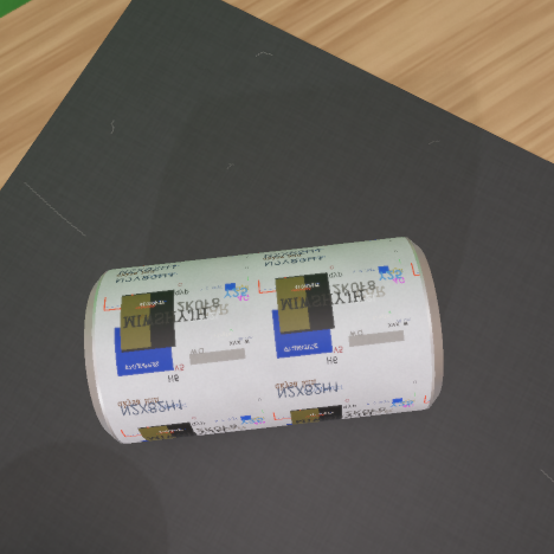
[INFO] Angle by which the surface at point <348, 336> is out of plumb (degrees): 78
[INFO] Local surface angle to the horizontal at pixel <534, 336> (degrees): 0
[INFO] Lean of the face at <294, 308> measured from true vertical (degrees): 81
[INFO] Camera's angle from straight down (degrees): 13
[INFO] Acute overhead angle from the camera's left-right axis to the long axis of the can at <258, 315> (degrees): 6
